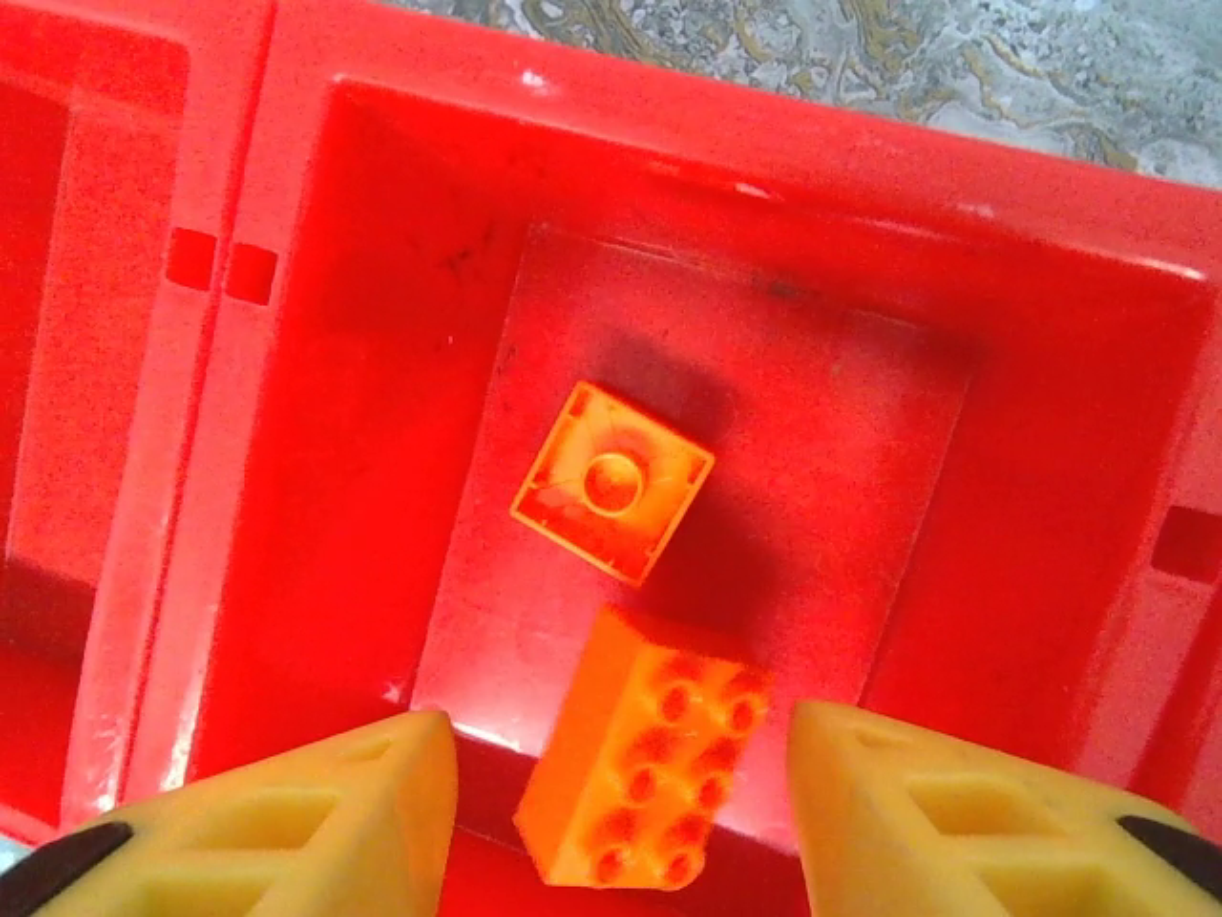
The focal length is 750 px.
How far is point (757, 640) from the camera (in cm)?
16.3
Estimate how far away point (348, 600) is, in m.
0.132
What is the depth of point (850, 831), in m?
0.071
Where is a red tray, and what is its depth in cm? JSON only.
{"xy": [111, 381], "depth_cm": 18.7}
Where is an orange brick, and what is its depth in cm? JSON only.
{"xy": [659, 715], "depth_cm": 13.3}
